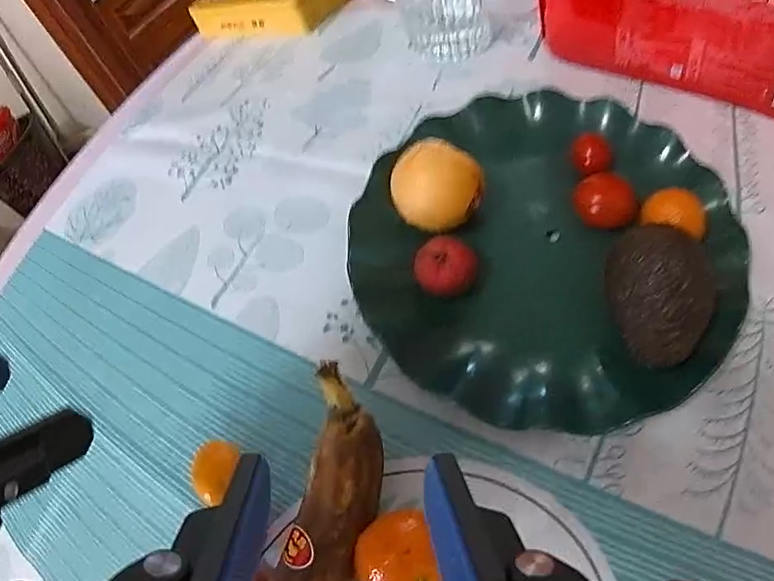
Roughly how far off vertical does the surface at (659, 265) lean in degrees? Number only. 74
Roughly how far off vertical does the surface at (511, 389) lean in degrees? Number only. 64
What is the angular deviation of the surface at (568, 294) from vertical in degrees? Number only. 89
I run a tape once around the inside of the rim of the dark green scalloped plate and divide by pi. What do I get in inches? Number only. 8.9
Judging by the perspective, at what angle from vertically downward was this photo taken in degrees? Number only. 34
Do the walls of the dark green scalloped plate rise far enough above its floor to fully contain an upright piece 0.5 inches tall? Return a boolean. true
